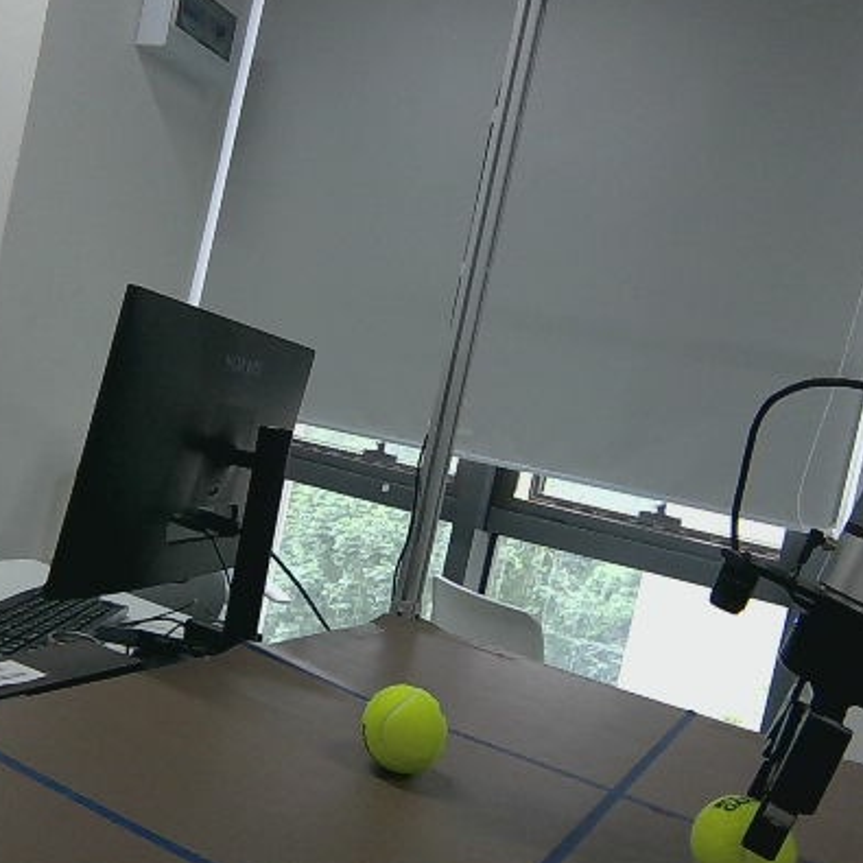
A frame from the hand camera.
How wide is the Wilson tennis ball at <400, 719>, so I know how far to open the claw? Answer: 67 mm
